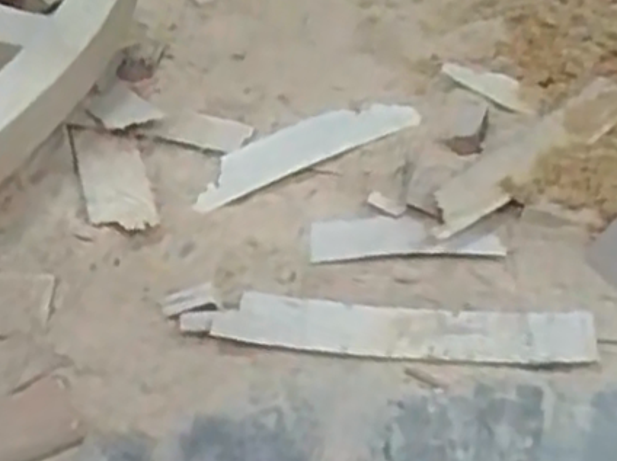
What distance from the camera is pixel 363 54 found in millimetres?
864

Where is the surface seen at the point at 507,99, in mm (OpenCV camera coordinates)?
(167, -111, 779)

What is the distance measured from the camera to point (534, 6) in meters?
0.81

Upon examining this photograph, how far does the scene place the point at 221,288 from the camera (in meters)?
0.69

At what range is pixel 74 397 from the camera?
611mm

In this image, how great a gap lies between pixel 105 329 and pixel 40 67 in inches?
8.94

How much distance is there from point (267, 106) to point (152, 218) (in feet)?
0.51

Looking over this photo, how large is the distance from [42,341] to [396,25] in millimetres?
460

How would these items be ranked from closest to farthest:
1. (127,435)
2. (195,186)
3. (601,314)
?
1. (127,435)
2. (601,314)
3. (195,186)

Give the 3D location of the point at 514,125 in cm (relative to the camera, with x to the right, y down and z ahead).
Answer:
(17.0, -8.7, 76.3)

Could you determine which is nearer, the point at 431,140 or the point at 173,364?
the point at 173,364

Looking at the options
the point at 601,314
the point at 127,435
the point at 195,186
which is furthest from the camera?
the point at 195,186

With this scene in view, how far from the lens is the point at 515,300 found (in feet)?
2.21

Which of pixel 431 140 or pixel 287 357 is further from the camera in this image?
pixel 431 140

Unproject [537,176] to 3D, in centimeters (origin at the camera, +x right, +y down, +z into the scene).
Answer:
(17.7, -4.2, 72.0)

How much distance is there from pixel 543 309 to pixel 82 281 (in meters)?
0.33

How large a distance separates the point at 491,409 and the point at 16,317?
32.8 cm

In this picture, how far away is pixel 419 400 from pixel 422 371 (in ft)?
0.07

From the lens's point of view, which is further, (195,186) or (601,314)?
(195,186)

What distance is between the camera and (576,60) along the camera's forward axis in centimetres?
78.6

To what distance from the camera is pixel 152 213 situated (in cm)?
70.5

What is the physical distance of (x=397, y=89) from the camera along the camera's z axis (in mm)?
825

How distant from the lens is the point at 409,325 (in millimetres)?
656
